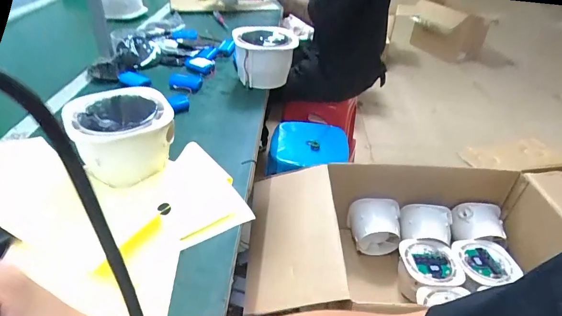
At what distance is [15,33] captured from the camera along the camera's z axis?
855mm

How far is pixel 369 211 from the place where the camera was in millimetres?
987

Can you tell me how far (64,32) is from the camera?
2.680 feet

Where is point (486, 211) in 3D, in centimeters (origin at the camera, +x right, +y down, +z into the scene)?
(57.8, 15.0, 99.6)

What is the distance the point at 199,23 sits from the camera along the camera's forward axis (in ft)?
3.257

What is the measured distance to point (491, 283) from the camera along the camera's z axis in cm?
83.3

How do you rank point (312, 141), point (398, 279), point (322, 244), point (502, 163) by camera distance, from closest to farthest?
point (322, 244) → point (398, 279) → point (312, 141) → point (502, 163)

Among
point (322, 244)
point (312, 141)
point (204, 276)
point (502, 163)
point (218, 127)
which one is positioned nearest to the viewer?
point (204, 276)

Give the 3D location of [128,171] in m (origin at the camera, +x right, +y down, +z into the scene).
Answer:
(-0.216, 0.019, 0.503)

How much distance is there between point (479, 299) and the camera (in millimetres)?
275

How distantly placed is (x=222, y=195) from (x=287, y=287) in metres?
0.275

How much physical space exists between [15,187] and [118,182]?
13.1 centimetres

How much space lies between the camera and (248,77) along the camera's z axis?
30.42 inches

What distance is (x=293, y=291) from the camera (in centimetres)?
67.3

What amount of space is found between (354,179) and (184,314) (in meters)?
0.640

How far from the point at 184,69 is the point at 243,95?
0.613 ft

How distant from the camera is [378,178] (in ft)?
3.153

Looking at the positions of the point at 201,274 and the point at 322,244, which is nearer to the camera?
the point at 201,274

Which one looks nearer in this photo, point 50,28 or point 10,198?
point 10,198

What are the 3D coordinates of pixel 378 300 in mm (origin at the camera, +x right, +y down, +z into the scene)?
(253, 369, 919)

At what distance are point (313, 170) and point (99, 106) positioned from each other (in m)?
0.506

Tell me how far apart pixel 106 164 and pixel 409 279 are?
723 mm

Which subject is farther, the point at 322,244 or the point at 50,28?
the point at 50,28
